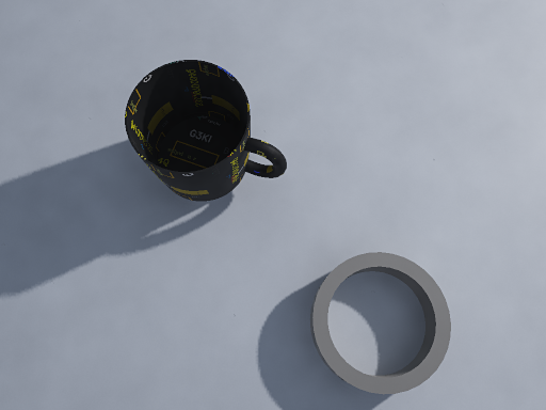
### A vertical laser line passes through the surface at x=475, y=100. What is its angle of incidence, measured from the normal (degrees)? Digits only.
0

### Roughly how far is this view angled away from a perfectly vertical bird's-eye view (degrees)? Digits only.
16

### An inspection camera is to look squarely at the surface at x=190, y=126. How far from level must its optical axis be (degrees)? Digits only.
90

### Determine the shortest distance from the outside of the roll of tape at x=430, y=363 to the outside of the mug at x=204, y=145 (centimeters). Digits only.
8

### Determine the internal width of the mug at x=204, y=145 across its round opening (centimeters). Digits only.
8

